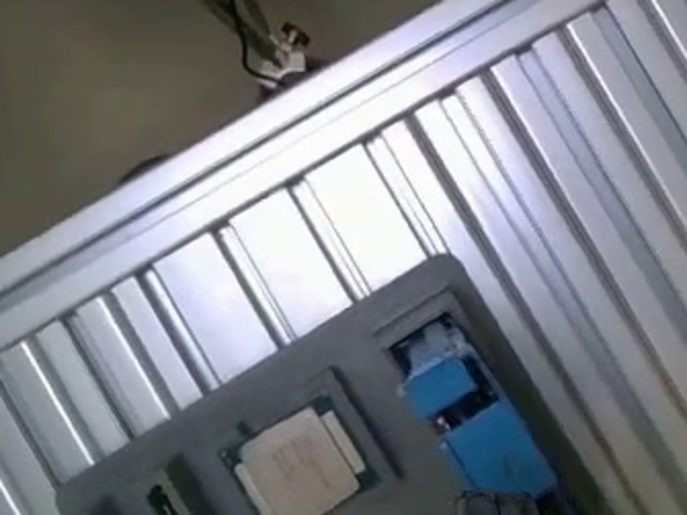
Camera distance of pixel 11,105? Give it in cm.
roughly 126.0 cm
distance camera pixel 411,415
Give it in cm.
roughly 35.6 cm
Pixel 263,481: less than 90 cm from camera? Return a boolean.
true
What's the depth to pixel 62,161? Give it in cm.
roughly 125.3 cm
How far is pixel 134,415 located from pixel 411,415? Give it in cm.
roughly 12.4 cm
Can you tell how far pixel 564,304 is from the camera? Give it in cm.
roughly 35.7 cm
